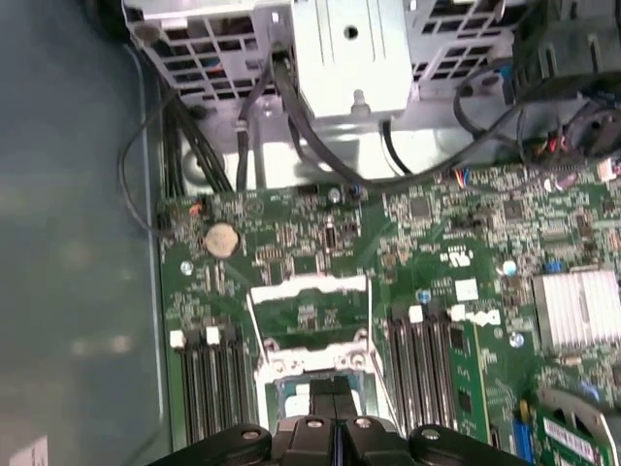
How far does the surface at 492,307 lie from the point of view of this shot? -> 233 mm
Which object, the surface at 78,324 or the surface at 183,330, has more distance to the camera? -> the surface at 183,330
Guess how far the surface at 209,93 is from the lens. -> 241 mm
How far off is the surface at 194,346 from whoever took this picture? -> 216 mm
